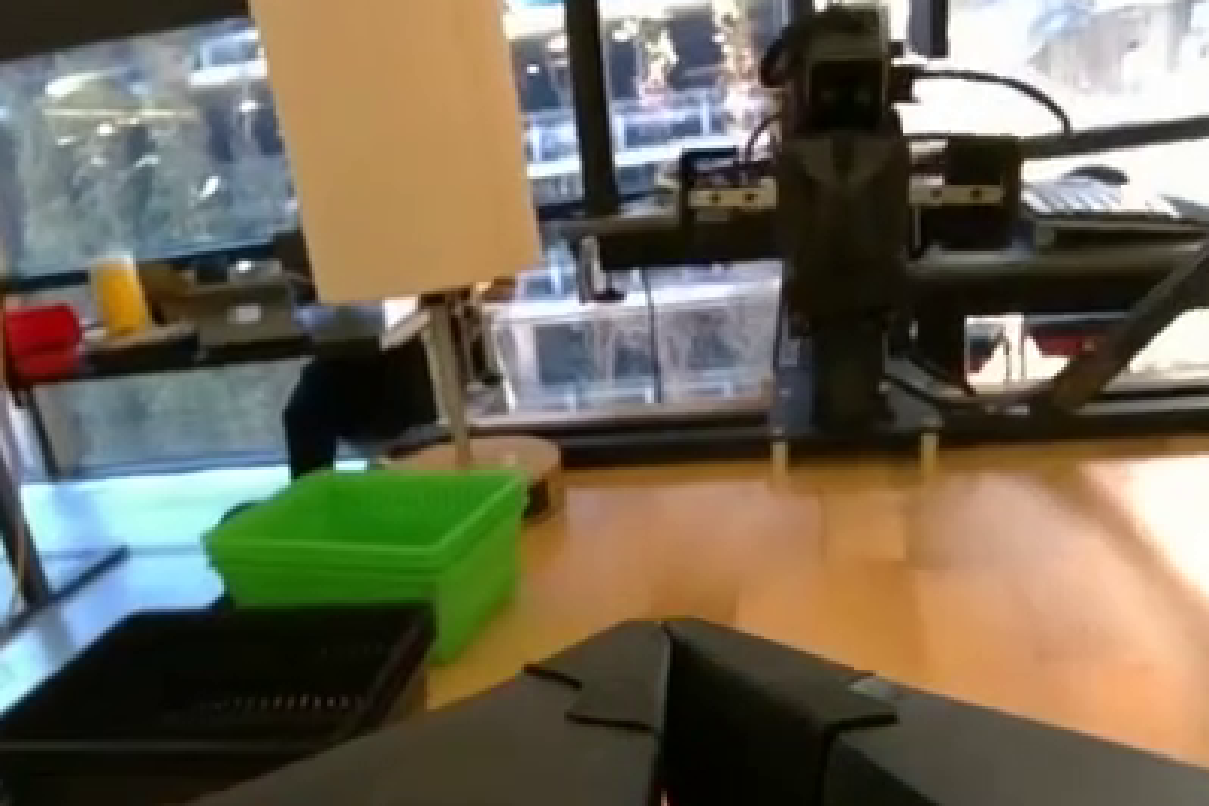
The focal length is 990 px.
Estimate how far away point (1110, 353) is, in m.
0.74
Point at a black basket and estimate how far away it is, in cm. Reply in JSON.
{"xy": [216, 695], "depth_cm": 46.0}
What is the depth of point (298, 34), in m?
0.60
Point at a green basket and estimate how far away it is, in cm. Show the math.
Position in the image: (298, 565)
Edges: (210, 559), (519, 567)
Size in pixels = √((519 - 210)² + (567 - 559)²) = 309 px
True size ≈ 17.1 cm
Distance = focal length · true size / size in pixels = 990 · 17.1 / 309 = 54.8 cm
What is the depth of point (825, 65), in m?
0.55
